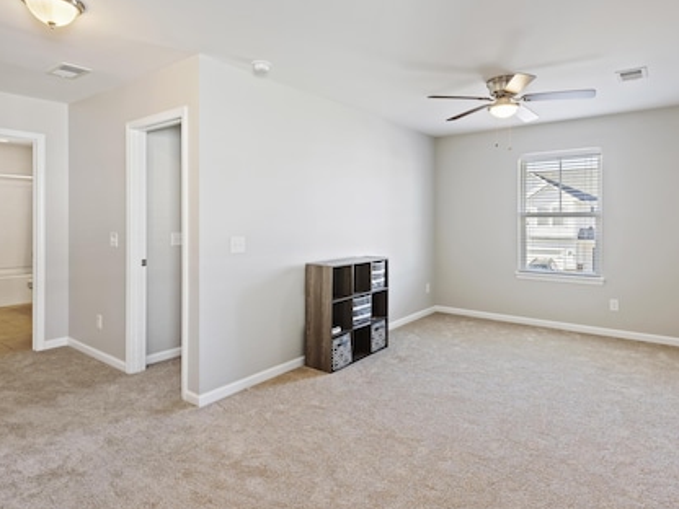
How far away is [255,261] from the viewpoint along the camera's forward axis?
3672 mm

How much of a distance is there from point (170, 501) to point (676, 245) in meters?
5.02

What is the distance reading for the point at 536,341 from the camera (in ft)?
15.8

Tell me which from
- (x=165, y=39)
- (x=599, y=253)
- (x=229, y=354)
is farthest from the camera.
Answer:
(x=599, y=253)

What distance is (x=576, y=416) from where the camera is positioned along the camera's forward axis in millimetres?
3073

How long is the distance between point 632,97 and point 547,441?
3.31 metres

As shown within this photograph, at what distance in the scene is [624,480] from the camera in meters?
2.34

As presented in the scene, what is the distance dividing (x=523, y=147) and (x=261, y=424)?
4.38 metres

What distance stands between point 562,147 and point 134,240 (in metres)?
4.65

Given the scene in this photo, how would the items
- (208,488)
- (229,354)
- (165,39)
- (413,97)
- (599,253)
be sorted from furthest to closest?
(599,253) > (413,97) > (229,354) > (165,39) > (208,488)

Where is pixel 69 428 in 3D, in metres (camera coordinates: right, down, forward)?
(-1.69, 1.08, 2.98)

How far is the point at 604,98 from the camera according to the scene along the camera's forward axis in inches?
164

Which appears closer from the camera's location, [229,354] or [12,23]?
[12,23]

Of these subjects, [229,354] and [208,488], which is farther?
[229,354]

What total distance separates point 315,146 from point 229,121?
1.02 meters

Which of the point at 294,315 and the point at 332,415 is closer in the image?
the point at 332,415

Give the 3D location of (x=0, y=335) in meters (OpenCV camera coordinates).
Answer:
(-3.76, 0.88, 5.25)

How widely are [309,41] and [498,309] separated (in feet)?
13.8

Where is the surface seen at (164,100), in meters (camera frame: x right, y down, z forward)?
(-1.35, -1.20, 3.48)

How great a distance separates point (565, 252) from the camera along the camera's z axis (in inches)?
208

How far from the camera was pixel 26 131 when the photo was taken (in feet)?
14.3

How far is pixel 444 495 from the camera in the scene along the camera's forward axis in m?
2.25

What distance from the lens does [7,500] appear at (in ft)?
7.45
